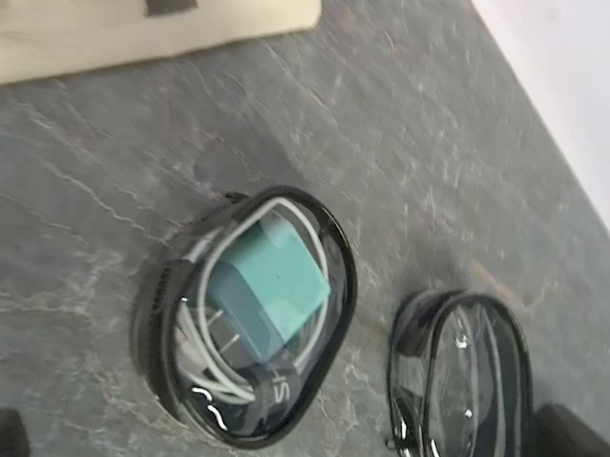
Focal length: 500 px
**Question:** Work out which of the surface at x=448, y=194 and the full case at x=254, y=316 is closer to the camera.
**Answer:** The full case at x=254, y=316.

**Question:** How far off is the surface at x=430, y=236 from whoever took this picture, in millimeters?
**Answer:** 348 mm.

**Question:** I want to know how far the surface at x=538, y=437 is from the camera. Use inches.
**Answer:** 3.6 in.

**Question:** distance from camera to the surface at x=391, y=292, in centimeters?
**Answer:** 31.6 cm.

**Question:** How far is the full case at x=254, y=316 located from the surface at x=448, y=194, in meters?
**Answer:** 0.208 m.

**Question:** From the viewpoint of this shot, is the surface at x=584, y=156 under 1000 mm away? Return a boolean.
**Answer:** True

